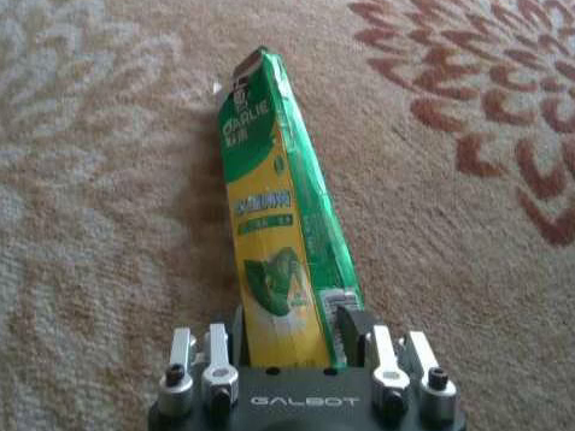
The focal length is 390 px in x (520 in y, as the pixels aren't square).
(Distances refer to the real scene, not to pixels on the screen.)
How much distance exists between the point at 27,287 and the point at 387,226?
0.741ft

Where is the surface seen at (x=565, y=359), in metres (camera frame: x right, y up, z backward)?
(0.168, -0.065, -0.245)

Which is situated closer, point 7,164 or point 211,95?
point 7,164

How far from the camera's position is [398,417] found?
0.398 ft

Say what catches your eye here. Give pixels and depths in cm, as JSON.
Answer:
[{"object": "wrapper", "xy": [276, 224], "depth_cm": 23.2}]

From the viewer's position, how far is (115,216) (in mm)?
243

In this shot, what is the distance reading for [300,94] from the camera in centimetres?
36.0

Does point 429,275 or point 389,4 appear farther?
point 389,4

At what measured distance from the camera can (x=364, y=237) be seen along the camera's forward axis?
0.890ft

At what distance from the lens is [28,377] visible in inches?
7.16

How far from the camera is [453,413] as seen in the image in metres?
0.12

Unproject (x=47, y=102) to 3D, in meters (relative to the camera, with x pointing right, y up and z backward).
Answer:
(-0.185, 0.065, -0.291)

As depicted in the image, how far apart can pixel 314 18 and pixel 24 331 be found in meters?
0.38

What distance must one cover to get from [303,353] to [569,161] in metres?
0.33

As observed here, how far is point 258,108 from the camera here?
27.8 centimetres

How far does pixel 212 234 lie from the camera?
0.25 metres

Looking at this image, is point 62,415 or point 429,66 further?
point 429,66

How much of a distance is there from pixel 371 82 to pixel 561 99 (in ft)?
0.77
